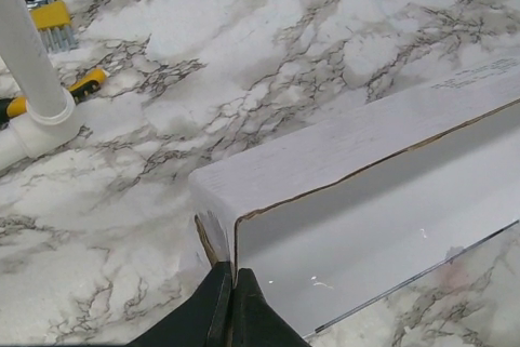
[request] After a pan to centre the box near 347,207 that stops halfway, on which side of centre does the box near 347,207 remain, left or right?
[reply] Right
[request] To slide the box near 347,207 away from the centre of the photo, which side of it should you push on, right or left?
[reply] Left
